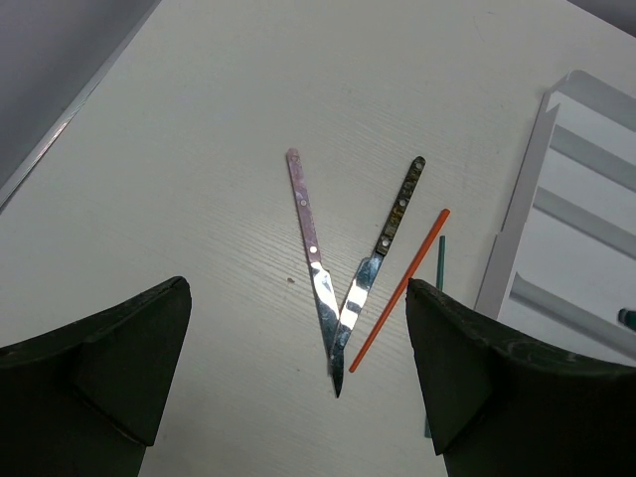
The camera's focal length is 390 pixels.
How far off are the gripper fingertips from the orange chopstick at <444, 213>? Approx. 0.291 meters.
